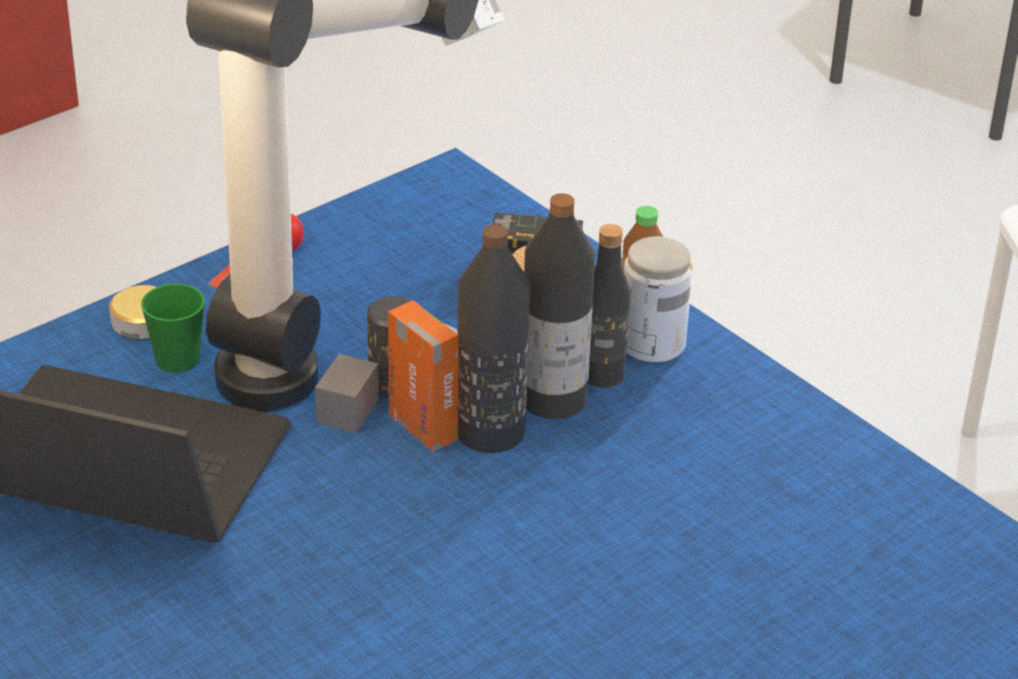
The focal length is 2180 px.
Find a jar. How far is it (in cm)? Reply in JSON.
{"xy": [658, 298], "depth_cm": 284.7}
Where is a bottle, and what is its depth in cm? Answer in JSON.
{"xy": [559, 312], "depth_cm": 271.5}
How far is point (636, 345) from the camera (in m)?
2.903
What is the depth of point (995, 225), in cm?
431.9
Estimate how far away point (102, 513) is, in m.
2.641
